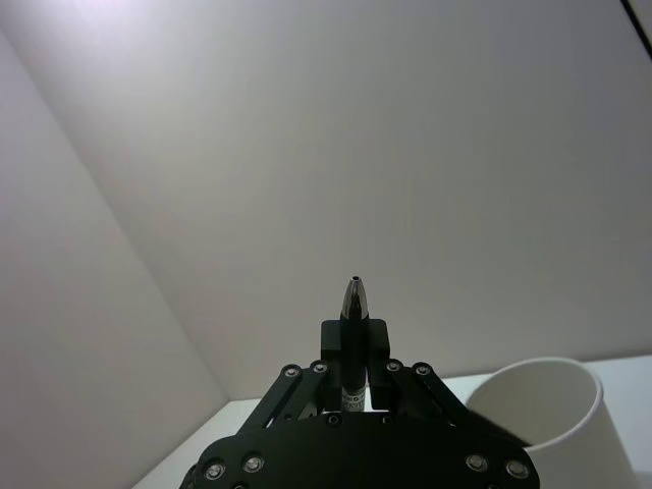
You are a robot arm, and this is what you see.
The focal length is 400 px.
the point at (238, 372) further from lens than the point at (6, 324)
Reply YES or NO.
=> YES
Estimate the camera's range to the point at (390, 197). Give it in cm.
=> 49.4
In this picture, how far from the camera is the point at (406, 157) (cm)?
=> 46.0
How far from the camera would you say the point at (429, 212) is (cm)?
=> 47.1
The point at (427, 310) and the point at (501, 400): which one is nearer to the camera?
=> point at (501, 400)
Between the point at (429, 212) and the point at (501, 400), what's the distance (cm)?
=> 23.9
